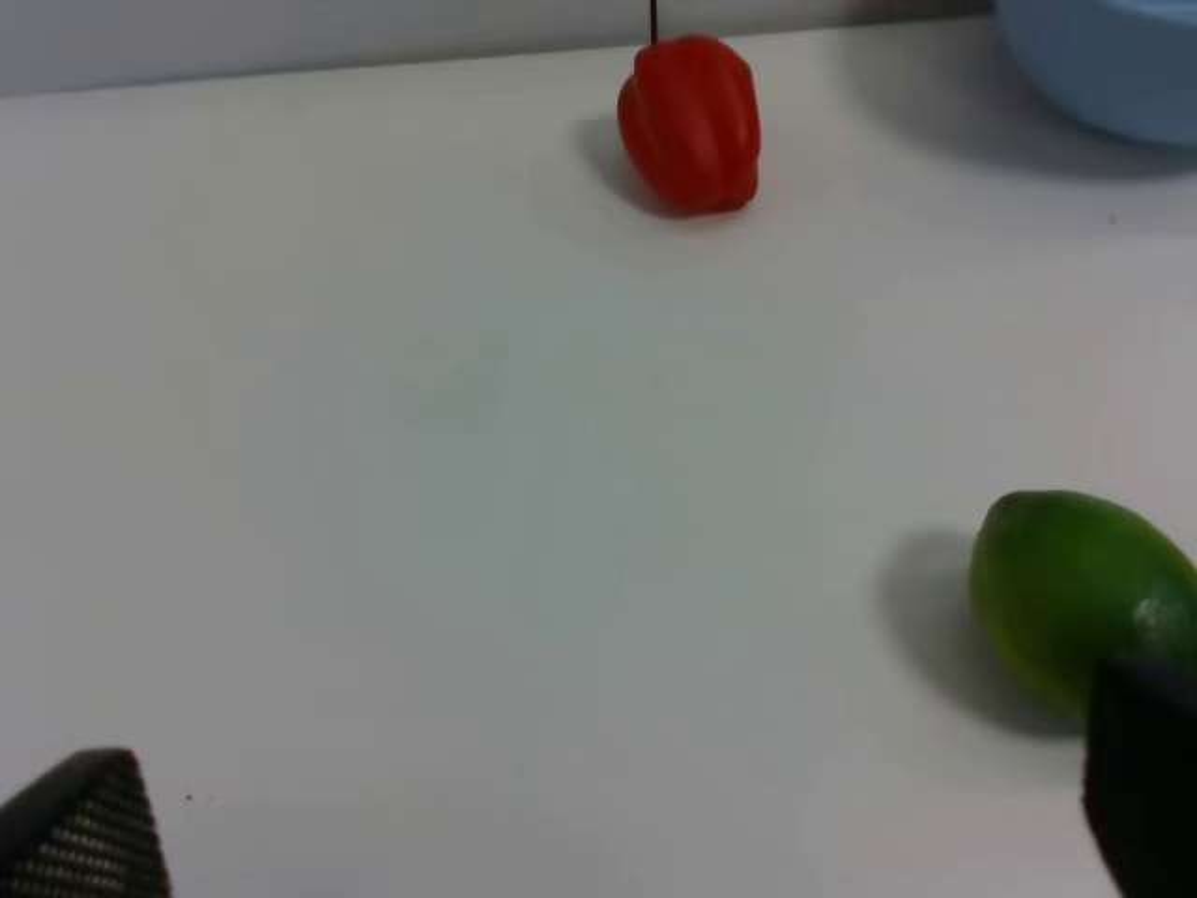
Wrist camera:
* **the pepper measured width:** 6 cm
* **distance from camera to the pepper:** 52 cm
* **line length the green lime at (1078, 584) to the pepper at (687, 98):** 29 cm
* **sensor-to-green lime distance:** 34 cm
